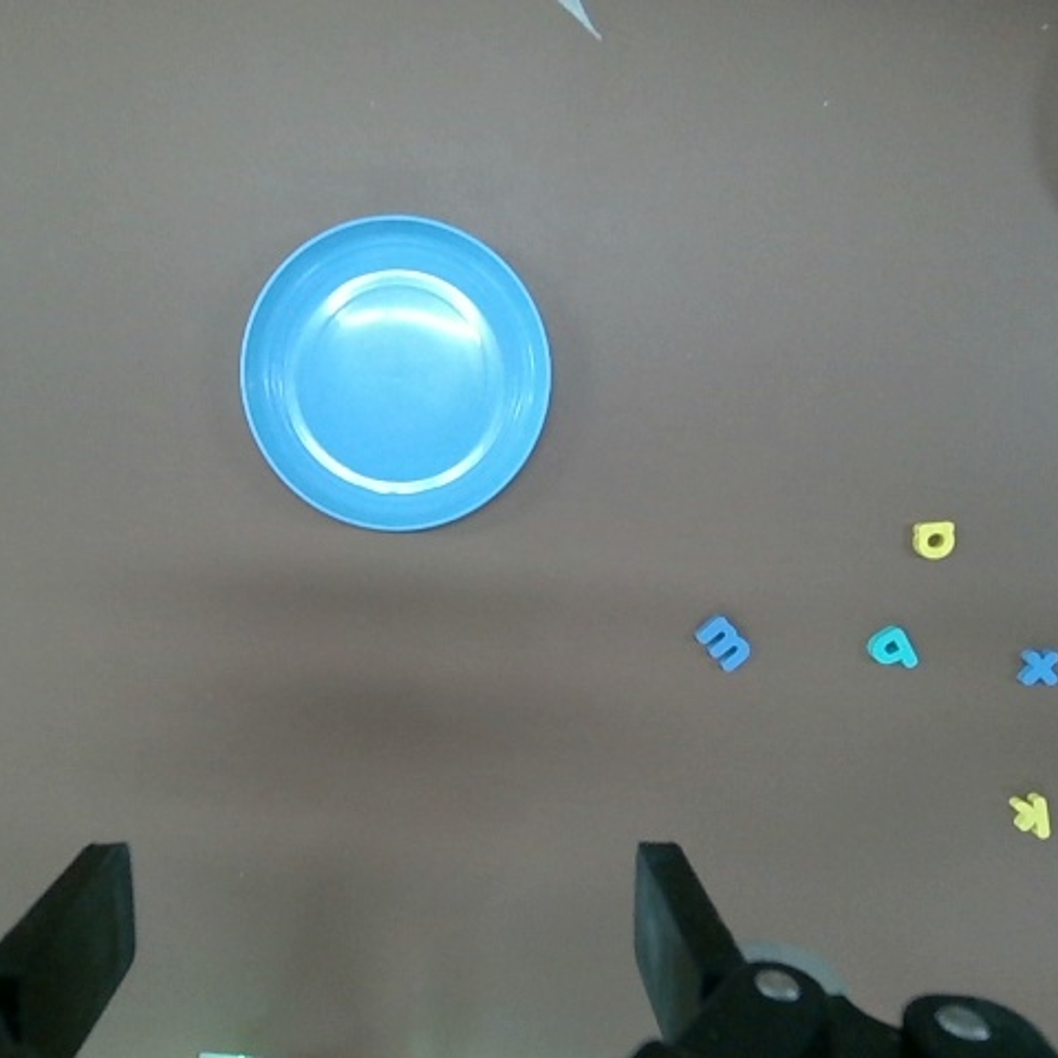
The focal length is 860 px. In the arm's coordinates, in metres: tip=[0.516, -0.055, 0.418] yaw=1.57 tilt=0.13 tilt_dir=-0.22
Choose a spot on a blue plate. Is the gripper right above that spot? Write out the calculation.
Blue plate: at (397, 358)
Spot straight below the gripper: (441, 503)
Error right in the image ≈ -0.027 m
Error up in the image ≈ 0.095 m
Image right, in the arm's axes = (cos(yaw), sin(yaw)) = (cos(1.57), sin(1.57)) = (0.001, 1.000)
Image up, in the arm's axes = (-sin(yaw), cos(yaw)) = (-1.000, 0.001)
Move = error right × image right + error up × image up = -0.027 × (0.001, 1.000) + 0.095 × (-1.000, 0.001) = (-0.095, -0.027) m
New position = tip + move = (0.516, -0.055) + (-0.095, -0.027) = (0.421, -0.082) m
Length of the move = √((-0.095)² + (-0.027)²) = 0.099 m
Lined up (within 0.02 m)? 0.099 ≥ 0.02, so no
